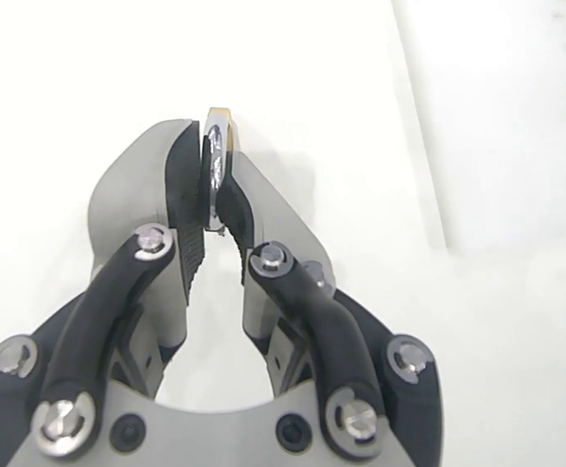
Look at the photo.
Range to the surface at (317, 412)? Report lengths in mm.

71 mm.

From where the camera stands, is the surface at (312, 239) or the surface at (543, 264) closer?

The surface at (312, 239).

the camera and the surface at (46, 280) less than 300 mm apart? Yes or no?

Yes.

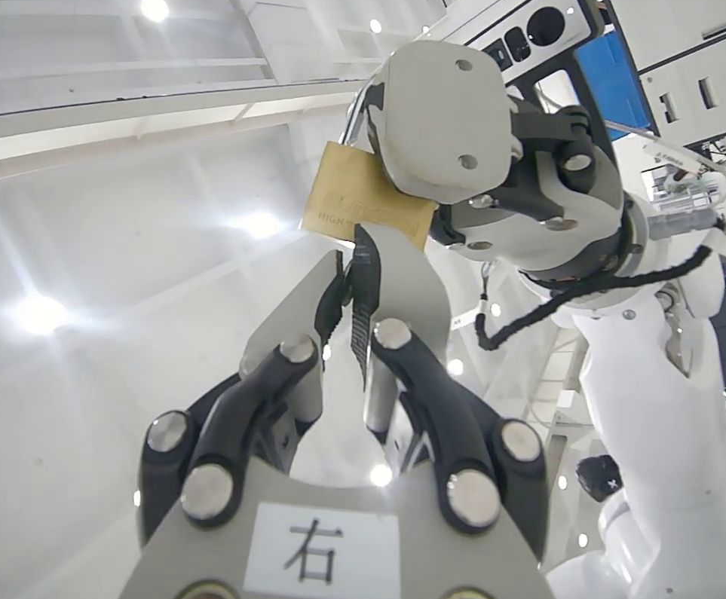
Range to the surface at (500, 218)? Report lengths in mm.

149 mm.

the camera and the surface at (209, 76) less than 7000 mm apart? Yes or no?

Yes.

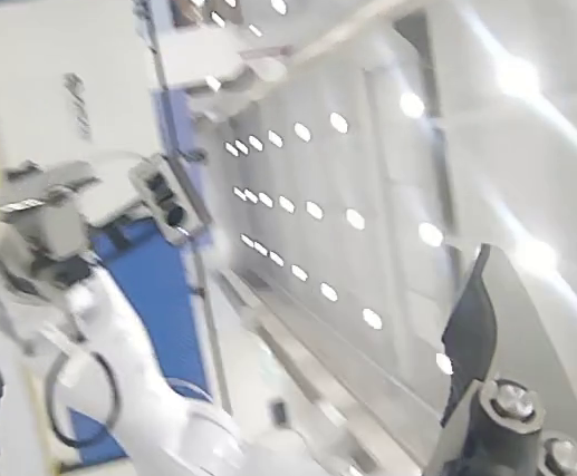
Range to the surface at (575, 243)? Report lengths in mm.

4501 mm.

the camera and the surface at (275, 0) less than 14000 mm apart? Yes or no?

Yes.

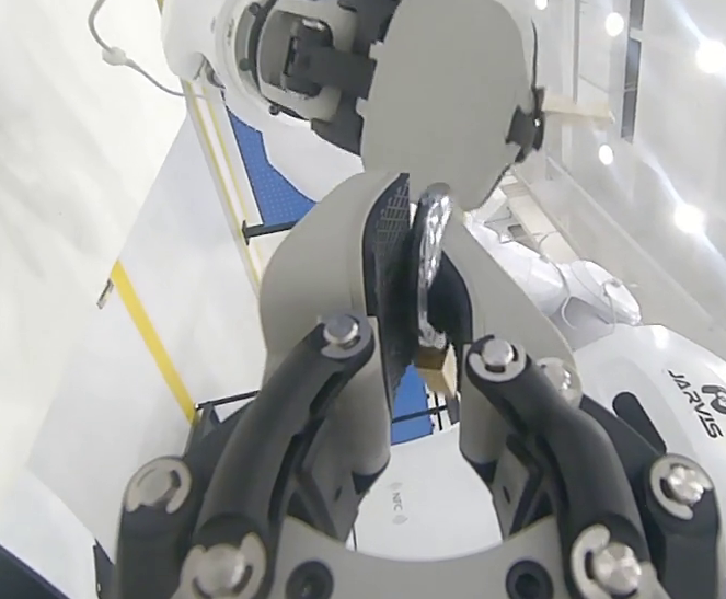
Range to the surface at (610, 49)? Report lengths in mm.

4671 mm.

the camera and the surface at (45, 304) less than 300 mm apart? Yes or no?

No.

